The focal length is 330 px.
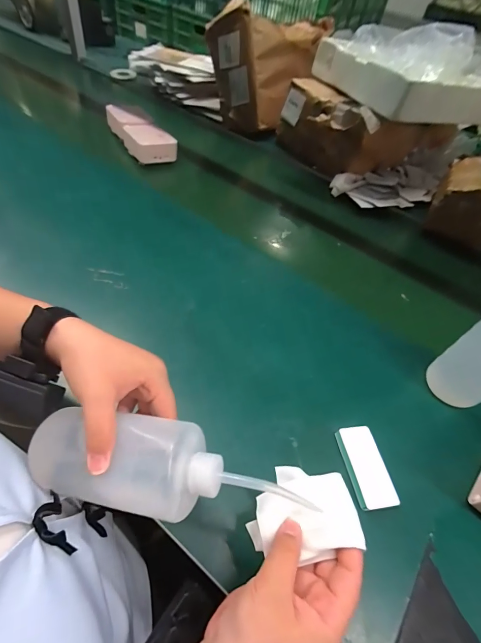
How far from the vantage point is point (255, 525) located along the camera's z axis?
0.283 metres

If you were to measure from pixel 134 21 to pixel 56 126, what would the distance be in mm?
1111

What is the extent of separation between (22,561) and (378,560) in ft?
1.105

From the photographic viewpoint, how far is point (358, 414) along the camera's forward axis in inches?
17.73

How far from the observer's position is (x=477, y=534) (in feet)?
1.207

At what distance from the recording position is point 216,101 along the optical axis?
102.6 cm

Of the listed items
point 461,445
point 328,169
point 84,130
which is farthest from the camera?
point 84,130

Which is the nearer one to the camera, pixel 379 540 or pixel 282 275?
pixel 379 540

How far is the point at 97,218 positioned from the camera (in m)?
0.988

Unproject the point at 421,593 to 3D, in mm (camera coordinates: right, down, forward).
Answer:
(178, 274, 325)

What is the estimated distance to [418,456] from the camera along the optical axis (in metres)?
0.429

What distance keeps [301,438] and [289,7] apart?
1.730m

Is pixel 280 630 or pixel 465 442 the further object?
pixel 465 442

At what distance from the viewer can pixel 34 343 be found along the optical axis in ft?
0.914

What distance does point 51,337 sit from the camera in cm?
27.8

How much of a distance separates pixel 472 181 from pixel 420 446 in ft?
1.918

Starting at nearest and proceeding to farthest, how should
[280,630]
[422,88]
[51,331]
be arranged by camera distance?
[280,630]
[51,331]
[422,88]

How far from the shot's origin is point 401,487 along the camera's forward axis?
0.399 m

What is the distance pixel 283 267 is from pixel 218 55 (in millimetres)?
677

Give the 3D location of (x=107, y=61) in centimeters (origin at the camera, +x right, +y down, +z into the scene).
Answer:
(-50.5, -96.1, 124.1)

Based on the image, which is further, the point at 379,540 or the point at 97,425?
the point at 379,540

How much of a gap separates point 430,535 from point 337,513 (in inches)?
6.74

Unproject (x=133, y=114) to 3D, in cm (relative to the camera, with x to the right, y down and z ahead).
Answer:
(-28.6, -53.5, 86.7)
